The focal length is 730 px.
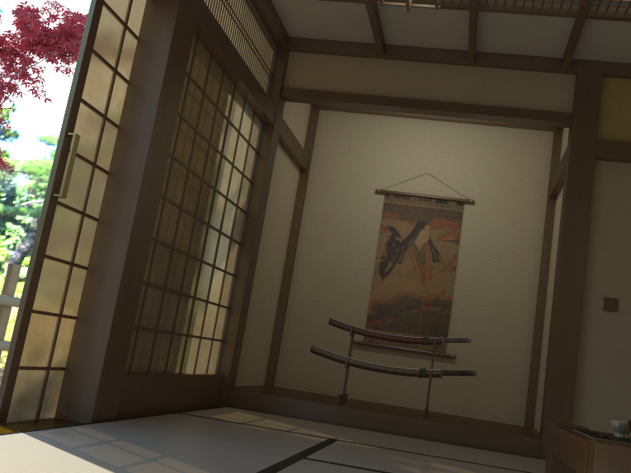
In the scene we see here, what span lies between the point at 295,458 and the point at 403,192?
4.06 meters

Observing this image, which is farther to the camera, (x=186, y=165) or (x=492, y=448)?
(x=492, y=448)

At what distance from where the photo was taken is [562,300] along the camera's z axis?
5206 mm

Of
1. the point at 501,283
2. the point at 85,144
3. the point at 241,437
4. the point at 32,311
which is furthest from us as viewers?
the point at 501,283

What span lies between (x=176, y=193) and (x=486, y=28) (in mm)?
2594

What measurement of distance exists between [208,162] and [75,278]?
147 cm

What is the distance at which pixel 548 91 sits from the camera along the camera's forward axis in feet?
18.3

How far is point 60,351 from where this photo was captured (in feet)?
11.8

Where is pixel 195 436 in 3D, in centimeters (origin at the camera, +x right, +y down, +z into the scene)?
(-58, 96, 359)

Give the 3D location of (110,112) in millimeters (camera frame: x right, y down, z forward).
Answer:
(-1042, -632, 3765)

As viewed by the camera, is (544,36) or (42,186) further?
(42,186)

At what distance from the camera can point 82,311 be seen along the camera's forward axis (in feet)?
12.1

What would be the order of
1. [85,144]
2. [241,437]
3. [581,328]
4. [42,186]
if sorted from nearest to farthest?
[85,144] < [241,437] < [581,328] < [42,186]

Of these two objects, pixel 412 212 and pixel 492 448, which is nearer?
pixel 492 448

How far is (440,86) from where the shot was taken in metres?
5.76

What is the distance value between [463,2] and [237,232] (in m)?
2.36

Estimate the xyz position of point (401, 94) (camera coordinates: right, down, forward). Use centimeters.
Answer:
(69, -114, 581)

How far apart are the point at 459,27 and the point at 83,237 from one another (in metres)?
3.18

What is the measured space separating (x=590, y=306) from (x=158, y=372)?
3.06 meters

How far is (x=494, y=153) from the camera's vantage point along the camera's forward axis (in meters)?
6.95

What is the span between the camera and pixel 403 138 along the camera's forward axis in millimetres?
7155

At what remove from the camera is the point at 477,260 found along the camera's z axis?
679 centimetres

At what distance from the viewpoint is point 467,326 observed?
22.0 feet
